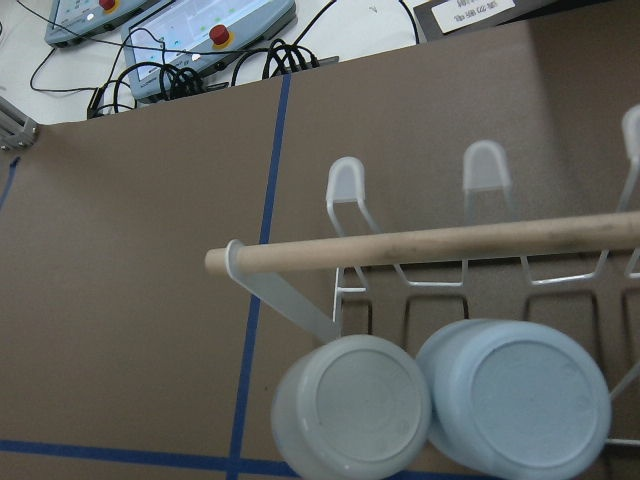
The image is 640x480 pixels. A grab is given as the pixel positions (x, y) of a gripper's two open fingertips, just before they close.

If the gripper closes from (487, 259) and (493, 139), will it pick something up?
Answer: No

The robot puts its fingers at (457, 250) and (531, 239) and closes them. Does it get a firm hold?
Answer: No

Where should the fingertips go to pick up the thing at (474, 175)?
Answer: [[445, 200], [529, 192]]

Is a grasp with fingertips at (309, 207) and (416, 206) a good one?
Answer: Yes

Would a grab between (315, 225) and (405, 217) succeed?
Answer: Yes

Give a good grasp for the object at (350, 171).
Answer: [[325, 209], [396, 203]]

